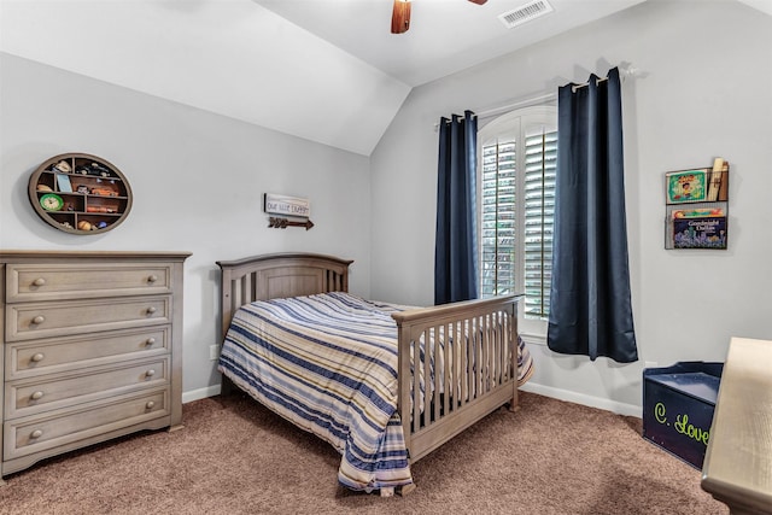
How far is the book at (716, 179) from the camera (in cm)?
231.4
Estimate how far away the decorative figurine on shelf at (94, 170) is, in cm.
248.8
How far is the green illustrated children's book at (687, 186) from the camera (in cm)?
241.0
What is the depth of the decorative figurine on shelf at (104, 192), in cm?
252.0
